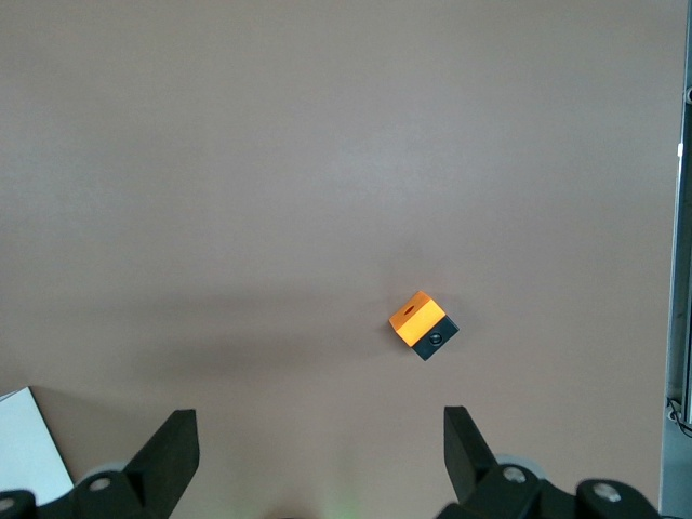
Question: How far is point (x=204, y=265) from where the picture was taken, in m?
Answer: About 0.656 metres

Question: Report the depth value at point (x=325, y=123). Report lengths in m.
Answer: About 0.643 metres

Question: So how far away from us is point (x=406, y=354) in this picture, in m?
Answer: About 0.689 metres

